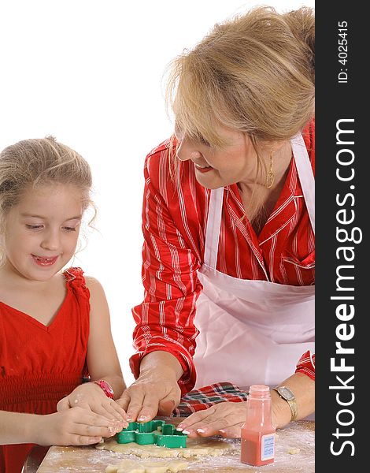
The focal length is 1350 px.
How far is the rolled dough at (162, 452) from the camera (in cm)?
166.4
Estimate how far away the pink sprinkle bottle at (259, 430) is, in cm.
161.2
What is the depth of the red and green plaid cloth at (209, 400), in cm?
193.7
